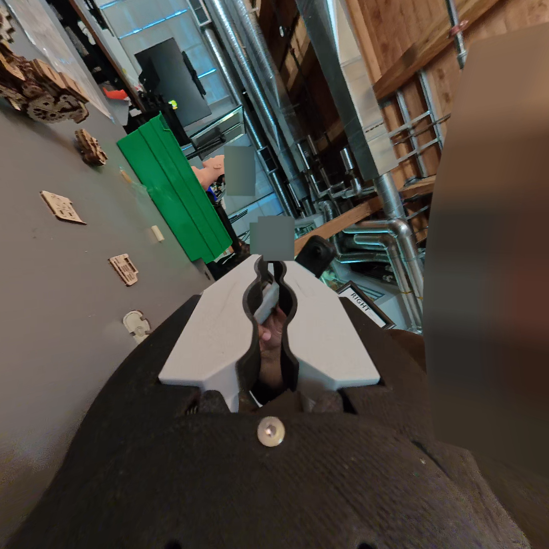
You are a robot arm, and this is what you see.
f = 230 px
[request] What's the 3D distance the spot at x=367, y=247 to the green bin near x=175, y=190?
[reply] Approximately 11.7 ft
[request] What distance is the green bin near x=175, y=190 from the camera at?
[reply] Approximately 1.5 ft
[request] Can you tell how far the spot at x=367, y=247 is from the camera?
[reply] Approximately 11.9 ft
